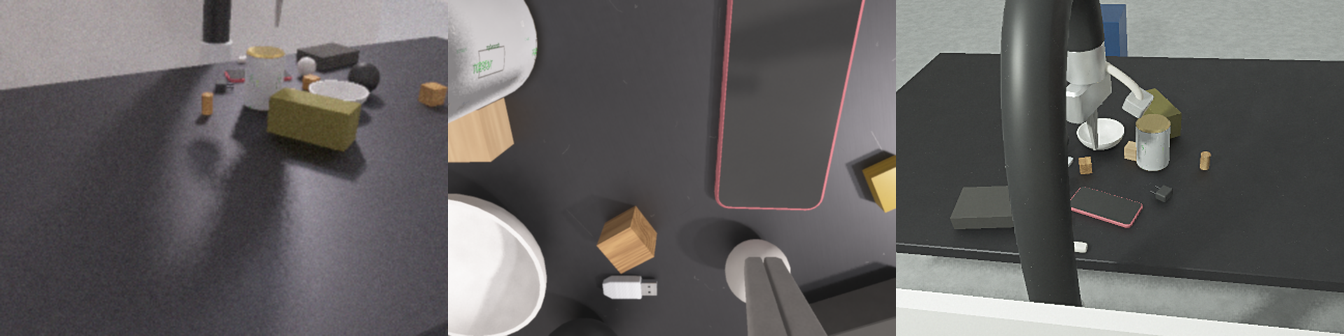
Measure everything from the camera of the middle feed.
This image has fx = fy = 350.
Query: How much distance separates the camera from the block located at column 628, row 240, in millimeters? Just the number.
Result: 225
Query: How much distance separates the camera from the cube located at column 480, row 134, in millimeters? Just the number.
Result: 195
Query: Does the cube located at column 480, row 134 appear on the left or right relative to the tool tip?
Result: left
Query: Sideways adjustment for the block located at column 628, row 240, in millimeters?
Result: left 59
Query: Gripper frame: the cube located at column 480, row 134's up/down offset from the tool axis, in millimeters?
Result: up 9
